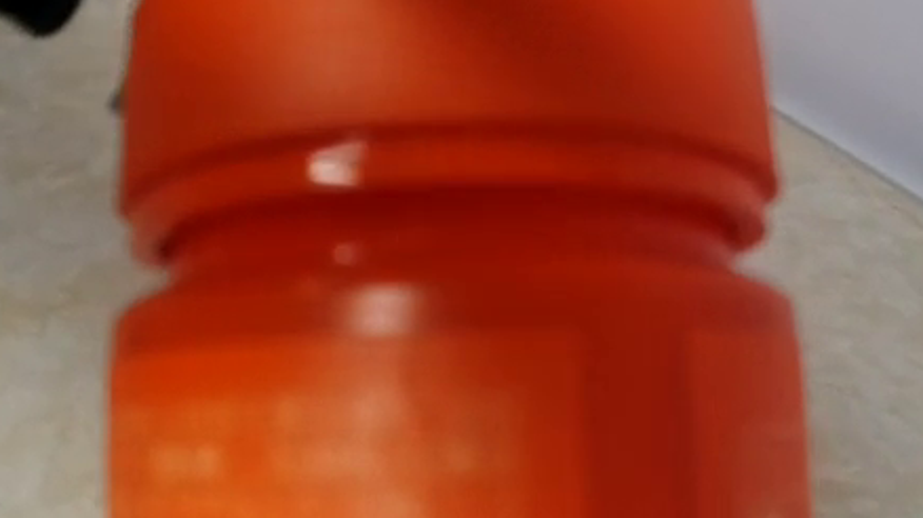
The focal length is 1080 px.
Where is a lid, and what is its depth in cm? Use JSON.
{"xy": [487, 11], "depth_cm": 6.1}
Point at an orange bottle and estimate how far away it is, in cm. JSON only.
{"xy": [458, 447], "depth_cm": 5.6}
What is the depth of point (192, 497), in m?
0.06
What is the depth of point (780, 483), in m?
0.07
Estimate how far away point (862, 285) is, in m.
0.51
